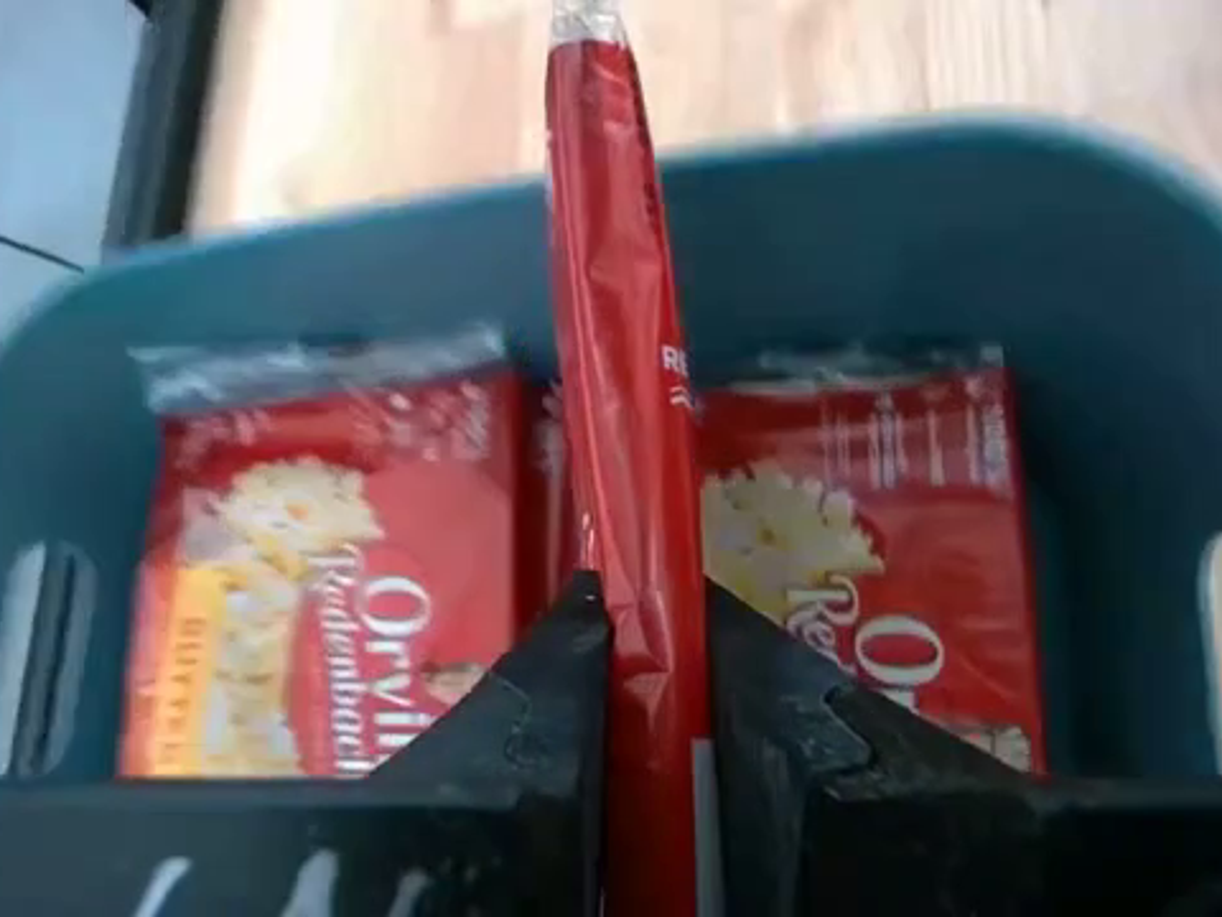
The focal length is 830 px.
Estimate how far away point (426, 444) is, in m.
0.20
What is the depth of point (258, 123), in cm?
35.4
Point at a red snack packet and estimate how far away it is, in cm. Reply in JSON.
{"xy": [619, 345], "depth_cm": 9.6}
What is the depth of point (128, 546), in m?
0.23
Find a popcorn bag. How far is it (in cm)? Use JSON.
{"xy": [327, 589], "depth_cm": 19.7}
